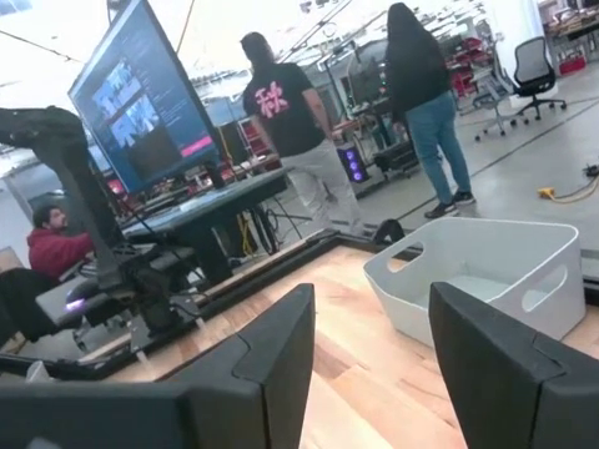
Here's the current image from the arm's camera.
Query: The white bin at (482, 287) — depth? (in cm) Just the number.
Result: 45.6
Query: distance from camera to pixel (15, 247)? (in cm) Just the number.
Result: 475.8
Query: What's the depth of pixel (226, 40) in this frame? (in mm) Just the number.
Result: 4879
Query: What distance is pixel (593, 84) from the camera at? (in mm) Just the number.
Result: 5206
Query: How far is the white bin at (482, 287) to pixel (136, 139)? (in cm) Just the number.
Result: 113.7
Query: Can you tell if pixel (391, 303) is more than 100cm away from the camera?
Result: no
